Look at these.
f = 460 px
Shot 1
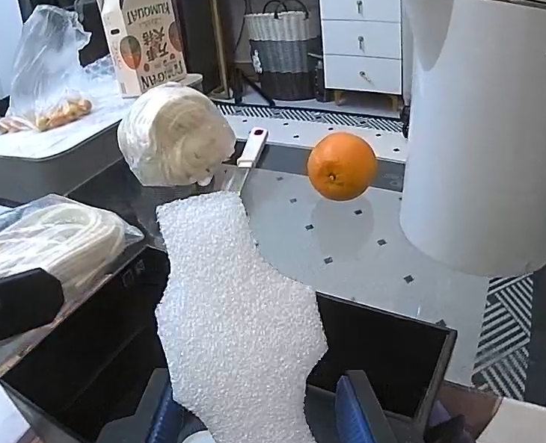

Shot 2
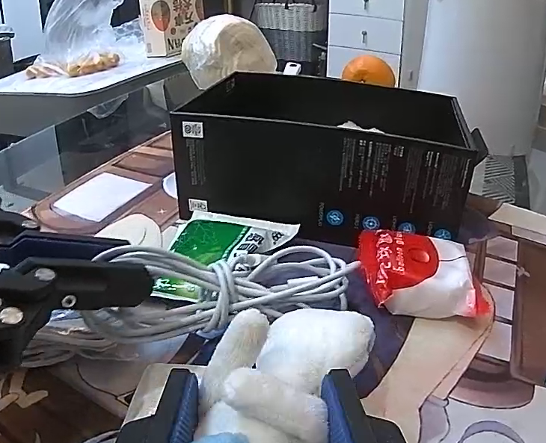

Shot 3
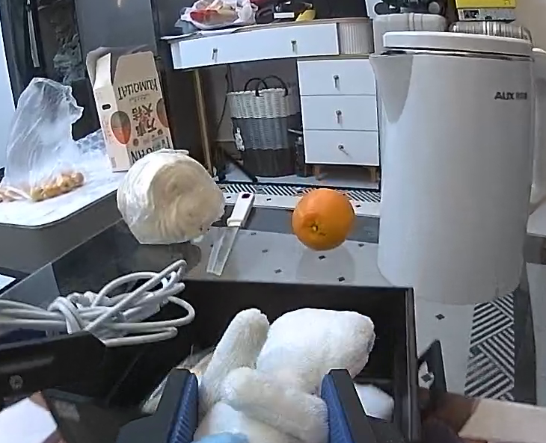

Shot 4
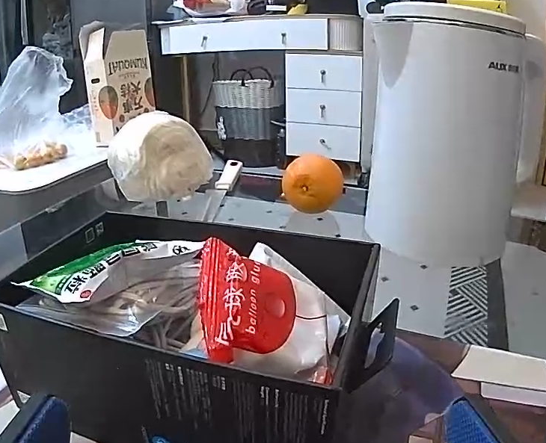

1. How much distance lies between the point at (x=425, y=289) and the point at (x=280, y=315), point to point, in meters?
approximately 0.20m
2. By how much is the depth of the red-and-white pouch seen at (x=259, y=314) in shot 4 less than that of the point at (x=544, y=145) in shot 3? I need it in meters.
0.21m
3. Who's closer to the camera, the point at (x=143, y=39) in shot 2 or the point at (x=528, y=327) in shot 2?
the point at (x=528, y=327) in shot 2
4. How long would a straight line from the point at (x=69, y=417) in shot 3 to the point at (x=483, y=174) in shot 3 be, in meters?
approximately 0.32m
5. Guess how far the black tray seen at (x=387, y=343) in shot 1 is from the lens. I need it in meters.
approximately 0.20m
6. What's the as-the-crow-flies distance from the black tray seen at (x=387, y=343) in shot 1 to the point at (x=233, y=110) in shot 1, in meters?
approximately 2.05m
